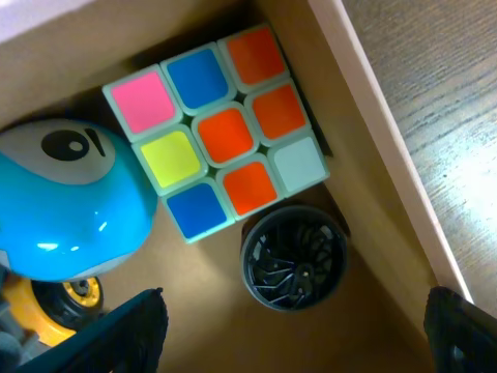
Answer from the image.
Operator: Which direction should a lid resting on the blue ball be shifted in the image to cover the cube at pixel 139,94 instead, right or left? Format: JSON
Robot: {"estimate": "right"}
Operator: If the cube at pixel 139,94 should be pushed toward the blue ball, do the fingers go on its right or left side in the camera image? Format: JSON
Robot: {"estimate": "right"}
